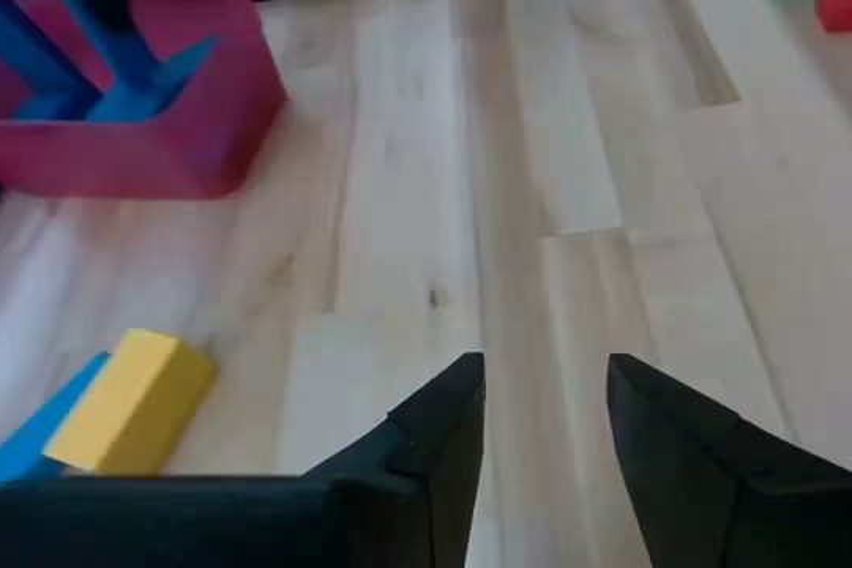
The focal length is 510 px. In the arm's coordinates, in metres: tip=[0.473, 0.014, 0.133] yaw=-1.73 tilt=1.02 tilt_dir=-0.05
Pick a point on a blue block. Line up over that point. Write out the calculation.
Blue block: pixel (38, 445)
Spot straight below the gripper: (579, 515)
Offset right in the picture ≈ -0.238 m
Offset up in the picture ≈ 0.031 m
Picture right, in the arm's axes = (cos(yaw), sin(yaw)) = (cos(-1.73), sin(-1.73)) = (-0.159, -0.987)
Picture up, in the arm's axes = (-sin(yaw), cos(yaw)) = (0.987, -0.159)
Move = offset right × picture right + offset up × picture up = -0.238 × (-0.159, -0.987) + 0.031 × (0.987, -0.159) = (0.068, 0.230) m
Goal = tip + move = (0.473, 0.014) + (0.068, 0.230) = (0.541, 0.244) m
Length of the move = √(0.068² + 0.230²) = 0.240 m
Lined up to begin with (within 0.02 m)? 0.240 ≥ 0.02, so no
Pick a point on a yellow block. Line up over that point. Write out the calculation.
Yellow block: pixel (136, 401)
Spot straight below the gripper: (579, 515)
Offset right in the picture ≈ -0.184 m
Offset up in the picture ≈ 0.042 m
Picture right, in the arm's axes = (cos(yaw), sin(yaw)) = (cos(-1.73), sin(-1.73)) = (-0.159, -0.987)
Picture up, in the arm's axes = (-sin(yaw), cos(yaw)) = (0.987, -0.159)
Move = offset right × picture right + offset up × picture up = -0.184 × (-0.159, -0.987) + 0.042 × (0.987, -0.159) = (0.071, 0.175) m
Goal = tip + move = (0.473, 0.014) + (0.071, 0.175) = (0.544, 0.189) m
Length of the move = √(0.071² + 0.175²) = 0.189 m
Lined up to begin with (within 0.02 m)? 0.189 ≥ 0.02, so no
